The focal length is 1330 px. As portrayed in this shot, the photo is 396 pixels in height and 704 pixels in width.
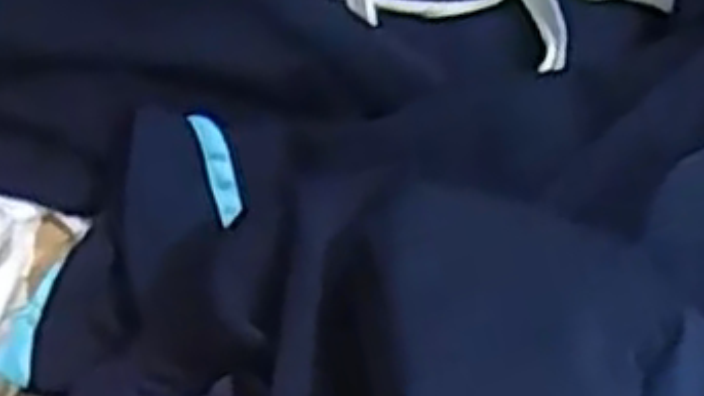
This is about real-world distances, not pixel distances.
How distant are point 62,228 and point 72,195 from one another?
1.3 centimetres

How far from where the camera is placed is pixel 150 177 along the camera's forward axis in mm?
491

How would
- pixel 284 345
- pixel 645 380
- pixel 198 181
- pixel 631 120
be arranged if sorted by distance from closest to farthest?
pixel 645 380 → pixel 284 345 → pixel 631 120 → pixel 198 181

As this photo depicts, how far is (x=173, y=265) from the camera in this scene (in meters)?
0.465

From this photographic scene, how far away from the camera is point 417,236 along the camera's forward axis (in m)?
0.411

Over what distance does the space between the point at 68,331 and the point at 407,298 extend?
13.6 cm

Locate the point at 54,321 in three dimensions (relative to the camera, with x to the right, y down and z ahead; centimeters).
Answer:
(-10.4, 4.3, 46.3)

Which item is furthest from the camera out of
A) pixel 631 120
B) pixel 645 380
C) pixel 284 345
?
pixel 631 120

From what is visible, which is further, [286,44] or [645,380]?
[286,44]

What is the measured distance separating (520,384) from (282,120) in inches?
7.14

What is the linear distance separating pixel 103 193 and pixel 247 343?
0.116 meters

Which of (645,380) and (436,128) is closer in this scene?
(645,380)

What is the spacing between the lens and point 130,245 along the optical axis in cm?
47.7

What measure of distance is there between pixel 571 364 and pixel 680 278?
48 mm

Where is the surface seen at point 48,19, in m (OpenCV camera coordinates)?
(-0.115, -0.068, 0.508)

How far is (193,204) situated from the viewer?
487 millimetres

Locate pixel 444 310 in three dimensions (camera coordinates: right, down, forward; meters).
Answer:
(0.027, 0.033, 0.382)

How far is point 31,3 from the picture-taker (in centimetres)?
50.9

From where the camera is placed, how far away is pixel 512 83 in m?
0.489

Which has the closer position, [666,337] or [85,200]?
[666,337]

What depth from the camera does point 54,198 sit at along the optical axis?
50.2cm

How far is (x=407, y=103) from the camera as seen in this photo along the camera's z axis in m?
0.488

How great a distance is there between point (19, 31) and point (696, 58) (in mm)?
249
